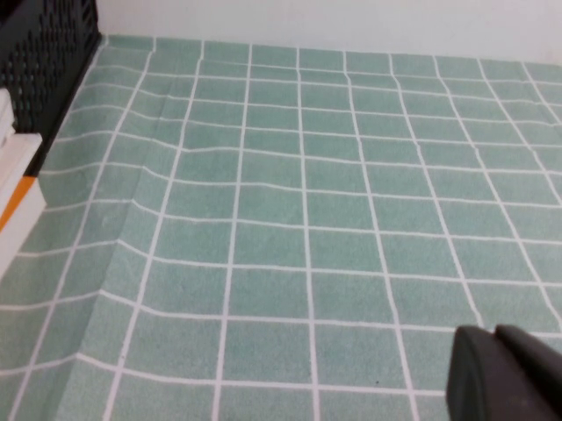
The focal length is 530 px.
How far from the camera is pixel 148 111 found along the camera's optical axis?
1.470ft

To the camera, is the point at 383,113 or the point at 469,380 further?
the point at 383,113

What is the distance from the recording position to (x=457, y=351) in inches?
4.33

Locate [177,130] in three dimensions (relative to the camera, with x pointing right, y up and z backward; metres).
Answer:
(-0.079, 0.071, -0.434)

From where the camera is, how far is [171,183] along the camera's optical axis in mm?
381

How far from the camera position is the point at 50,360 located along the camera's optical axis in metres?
0.26

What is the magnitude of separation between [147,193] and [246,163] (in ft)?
0.27

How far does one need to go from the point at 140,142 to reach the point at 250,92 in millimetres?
128

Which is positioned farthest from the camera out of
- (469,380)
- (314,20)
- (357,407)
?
(314,20)

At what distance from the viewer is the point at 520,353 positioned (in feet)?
0.32

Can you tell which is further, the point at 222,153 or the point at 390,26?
the point at 390,26

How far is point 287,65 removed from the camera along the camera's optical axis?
0.54m

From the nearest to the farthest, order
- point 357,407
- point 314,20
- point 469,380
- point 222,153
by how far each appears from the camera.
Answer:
point 469,380, point 357,407, point 222,153, point 314,20

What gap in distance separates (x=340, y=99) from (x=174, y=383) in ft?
1.05

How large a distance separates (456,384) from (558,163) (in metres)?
0.41

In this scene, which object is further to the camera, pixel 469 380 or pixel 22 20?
pixel 22 20

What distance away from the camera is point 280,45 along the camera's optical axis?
56.5 centimetres

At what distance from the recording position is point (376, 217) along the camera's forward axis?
37.7cm

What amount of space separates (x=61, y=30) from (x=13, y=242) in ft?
0.74

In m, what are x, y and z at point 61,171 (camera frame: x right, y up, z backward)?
(-0.150, 0.032, -0.375)

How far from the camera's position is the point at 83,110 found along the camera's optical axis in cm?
43.6

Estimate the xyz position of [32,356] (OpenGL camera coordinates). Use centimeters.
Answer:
(-11.9, -6.9, -26.4)

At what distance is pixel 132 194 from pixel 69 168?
5.4cm
